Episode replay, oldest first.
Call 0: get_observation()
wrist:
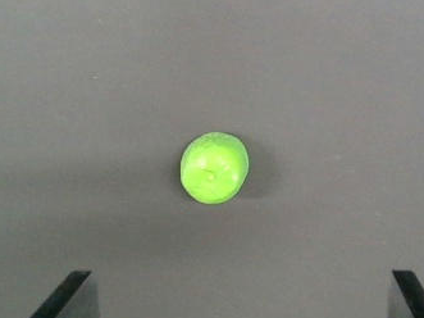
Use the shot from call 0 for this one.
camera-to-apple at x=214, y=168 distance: 0.517 m
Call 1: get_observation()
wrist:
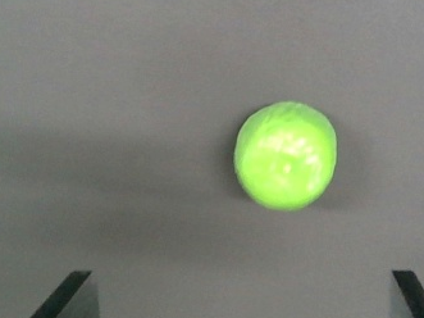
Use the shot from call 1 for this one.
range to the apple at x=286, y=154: 0.328 m
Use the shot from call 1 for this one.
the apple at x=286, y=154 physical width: 0.071 m
